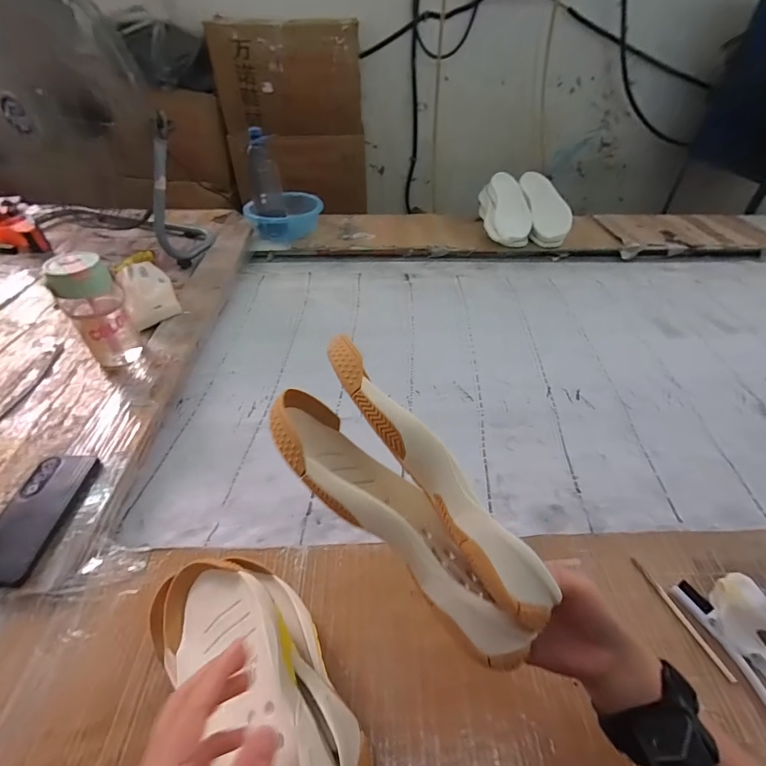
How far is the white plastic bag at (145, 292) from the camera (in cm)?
81.6
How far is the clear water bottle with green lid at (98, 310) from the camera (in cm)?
67.8
